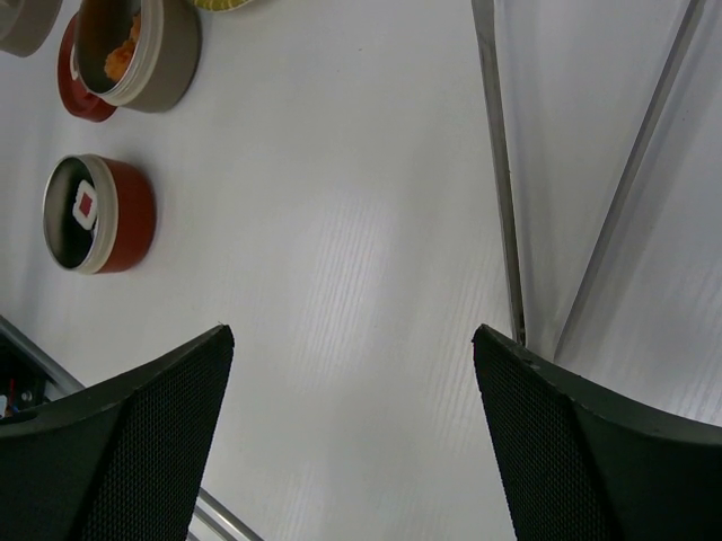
pixel x=90, y=145 or pixel x=683, y=54 nearer camera	pixel x=683, y=54
depth gap pixel x=192, y=106 vs pixel x=405, y=140 (cm)	11.6
pixel x=652, y=246 or pixel x=229, y=458 nearer camera	pixel x=652, y=246
